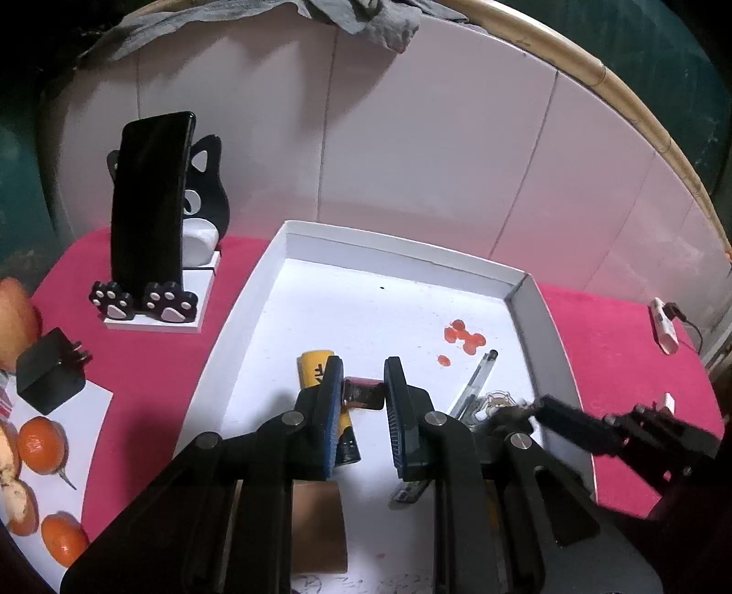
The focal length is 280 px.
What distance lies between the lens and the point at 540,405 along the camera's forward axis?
0.405ft

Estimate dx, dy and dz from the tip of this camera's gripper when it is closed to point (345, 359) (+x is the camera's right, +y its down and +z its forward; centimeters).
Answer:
(-1.2, 0.9, 7.2)

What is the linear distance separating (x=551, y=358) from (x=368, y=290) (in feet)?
0.586

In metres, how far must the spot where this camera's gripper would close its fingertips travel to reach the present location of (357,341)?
0.085

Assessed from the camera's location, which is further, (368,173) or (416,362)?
(368,173)

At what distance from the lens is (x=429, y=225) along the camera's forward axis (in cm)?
27.4

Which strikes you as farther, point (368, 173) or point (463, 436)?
point (368, 173)

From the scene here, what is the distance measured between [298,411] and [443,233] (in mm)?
246

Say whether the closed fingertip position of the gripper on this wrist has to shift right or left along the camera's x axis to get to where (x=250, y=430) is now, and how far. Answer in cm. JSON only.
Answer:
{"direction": "left", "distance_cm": 7.0}

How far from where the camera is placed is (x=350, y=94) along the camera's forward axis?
0.185m

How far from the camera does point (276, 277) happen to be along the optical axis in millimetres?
244

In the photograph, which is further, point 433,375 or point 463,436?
point 433,375

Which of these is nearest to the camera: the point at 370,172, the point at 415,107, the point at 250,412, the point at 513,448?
the point at 513,448

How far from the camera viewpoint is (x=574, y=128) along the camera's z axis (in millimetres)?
181

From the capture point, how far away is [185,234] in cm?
20.2

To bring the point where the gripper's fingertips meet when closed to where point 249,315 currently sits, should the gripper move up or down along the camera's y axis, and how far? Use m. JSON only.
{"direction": "up", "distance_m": 0.024}

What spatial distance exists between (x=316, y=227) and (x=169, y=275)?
0.133 metres

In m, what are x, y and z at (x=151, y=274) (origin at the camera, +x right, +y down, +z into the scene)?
(-0.164, -0.019, 0.174)

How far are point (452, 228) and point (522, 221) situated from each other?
0.273ft

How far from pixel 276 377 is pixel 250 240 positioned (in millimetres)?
162

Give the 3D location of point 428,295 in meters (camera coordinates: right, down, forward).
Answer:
(0.064, -0.004, 0.264)

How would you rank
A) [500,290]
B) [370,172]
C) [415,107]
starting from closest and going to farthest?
[415,107] < [370,172] < [500,290]

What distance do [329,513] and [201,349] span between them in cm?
15.0

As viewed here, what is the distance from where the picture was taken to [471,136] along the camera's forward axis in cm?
20.7

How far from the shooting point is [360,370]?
19.8 cm

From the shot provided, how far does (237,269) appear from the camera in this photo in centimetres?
24.6

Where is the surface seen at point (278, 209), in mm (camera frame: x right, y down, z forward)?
(-82, -89, 261)
